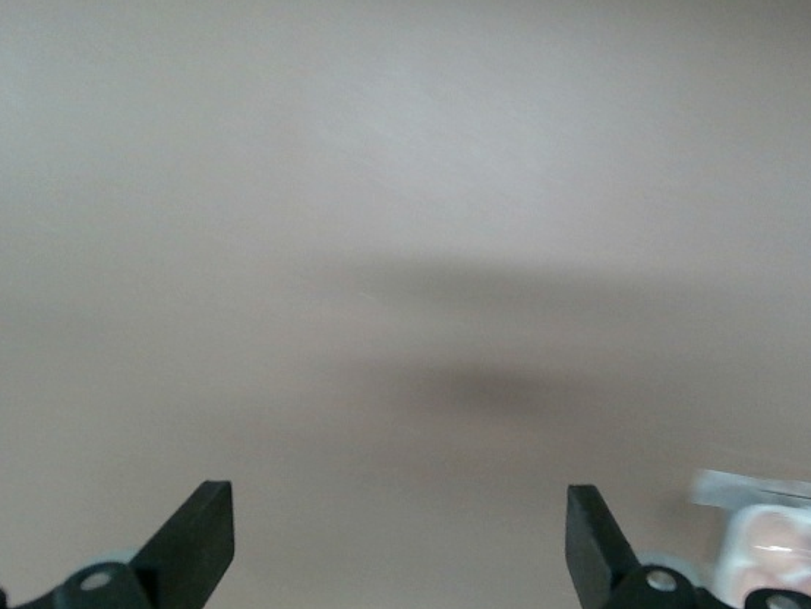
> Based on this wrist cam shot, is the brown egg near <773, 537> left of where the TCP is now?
No.
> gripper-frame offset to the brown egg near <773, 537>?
27.1 centimeters right, 16.0 centimeters down, 26.0 centimeters forward.
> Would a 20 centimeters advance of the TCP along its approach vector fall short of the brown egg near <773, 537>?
Yes.
